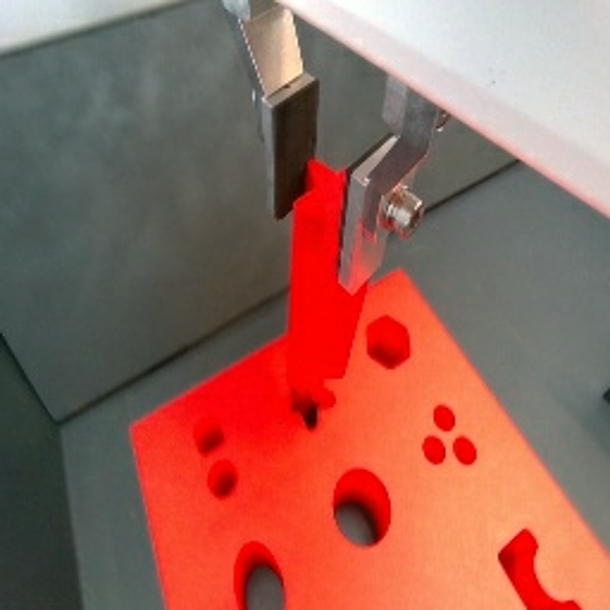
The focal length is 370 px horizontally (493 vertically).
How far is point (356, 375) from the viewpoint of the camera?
0.270 meters

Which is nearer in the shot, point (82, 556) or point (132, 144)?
point (82, 556)

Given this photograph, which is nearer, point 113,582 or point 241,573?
point 241,573

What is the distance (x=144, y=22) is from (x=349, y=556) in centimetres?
33.6

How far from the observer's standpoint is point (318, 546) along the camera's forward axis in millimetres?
217

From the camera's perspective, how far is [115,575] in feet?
0.841

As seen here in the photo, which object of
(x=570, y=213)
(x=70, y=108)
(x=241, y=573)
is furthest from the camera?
(x=570, y=213)

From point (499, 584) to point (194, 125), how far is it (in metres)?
0.332

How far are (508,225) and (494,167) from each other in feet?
0.217

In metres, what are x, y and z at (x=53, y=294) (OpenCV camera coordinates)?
(-0.195, -0.008, 0.296)

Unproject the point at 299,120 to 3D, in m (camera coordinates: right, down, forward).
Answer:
(0.000, -0.051, 0.134)

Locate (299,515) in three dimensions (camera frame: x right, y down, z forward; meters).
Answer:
(0.001, 0.095, 0.226)

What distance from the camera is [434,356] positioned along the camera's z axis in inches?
10.87

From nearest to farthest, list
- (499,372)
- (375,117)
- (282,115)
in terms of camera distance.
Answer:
(282,115) → (499,372) → (375,117)

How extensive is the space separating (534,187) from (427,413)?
1.039 ft

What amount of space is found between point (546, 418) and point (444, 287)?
0.402 ft

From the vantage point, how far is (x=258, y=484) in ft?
0.771

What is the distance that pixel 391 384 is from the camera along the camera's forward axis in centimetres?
26.6

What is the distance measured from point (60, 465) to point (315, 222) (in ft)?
0.873

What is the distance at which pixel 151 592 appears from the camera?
0.251 m

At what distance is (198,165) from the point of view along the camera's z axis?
12.89 inches

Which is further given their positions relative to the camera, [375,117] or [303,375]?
[375,117]

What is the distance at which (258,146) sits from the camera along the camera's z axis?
34.5cm
